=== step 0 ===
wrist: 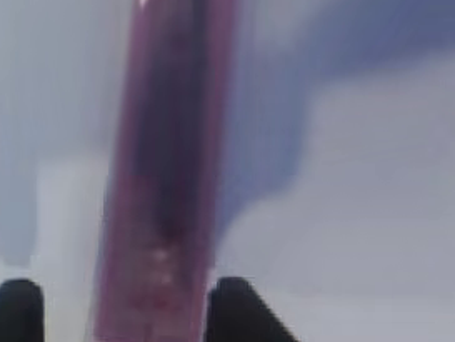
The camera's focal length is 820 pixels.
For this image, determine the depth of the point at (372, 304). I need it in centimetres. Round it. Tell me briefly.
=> 15 cm or so.
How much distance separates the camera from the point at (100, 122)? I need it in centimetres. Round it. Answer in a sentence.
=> The camera is 13 cm from the point at (100, 122).
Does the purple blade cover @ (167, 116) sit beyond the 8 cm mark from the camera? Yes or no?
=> yes
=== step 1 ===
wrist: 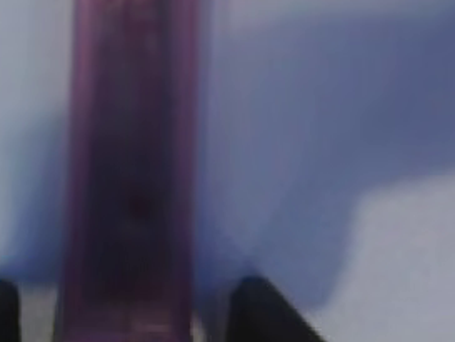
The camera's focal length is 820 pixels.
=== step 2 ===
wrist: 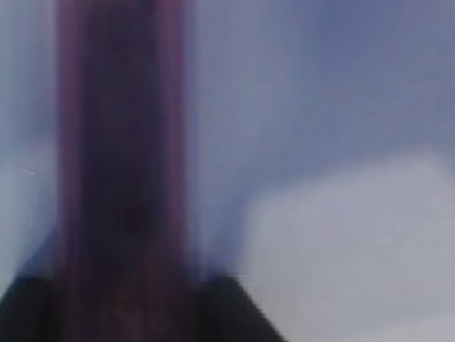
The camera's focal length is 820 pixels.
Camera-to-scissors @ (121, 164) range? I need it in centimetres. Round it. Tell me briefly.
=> 11 cm.
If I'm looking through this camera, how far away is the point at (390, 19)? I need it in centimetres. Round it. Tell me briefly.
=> Roughly 10 cm.
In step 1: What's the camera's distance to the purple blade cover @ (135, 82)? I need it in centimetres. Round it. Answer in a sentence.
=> Its depth is about 10 cm.
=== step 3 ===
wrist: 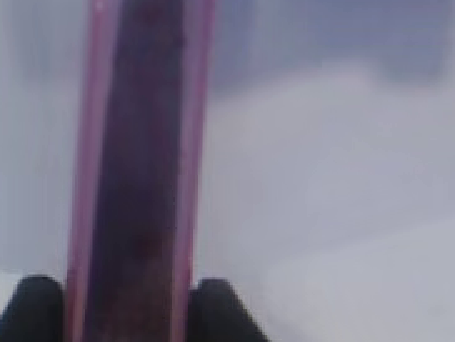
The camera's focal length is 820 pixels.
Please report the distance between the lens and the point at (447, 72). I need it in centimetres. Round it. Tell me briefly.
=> Depth: 13 cm.
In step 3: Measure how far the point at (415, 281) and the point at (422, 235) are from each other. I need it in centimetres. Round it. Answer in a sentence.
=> It comes to 1 cm.
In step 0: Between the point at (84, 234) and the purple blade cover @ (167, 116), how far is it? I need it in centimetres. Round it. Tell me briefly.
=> Around 3 cm.
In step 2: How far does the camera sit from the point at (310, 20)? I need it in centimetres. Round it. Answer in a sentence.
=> I'd estimate 10 cm.
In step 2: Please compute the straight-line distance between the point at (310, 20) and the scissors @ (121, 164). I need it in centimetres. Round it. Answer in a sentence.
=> I get 3 cm.
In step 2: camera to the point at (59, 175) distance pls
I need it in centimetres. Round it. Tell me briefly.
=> About 11 cm.
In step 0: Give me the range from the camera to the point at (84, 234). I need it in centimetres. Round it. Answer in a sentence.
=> The camera is 14 cm from the point at (84, 234).
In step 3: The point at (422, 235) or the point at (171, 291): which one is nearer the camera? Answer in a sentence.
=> The point at (171, 291) is the nearer one.
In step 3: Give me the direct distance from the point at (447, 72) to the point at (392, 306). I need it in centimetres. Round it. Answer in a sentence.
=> They're about 4 cm apart.
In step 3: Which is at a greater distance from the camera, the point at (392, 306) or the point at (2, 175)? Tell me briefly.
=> The point at (392, 306).
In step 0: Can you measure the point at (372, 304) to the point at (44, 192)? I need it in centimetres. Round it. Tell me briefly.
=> ~6 cm
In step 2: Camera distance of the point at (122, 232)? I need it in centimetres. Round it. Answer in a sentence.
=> That's 11 cm.
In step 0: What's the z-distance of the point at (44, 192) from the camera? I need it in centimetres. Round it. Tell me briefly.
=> Roughly 13 cm from the viewpoint.
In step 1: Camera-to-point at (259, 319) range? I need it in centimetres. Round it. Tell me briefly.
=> 11 cm, roughly.
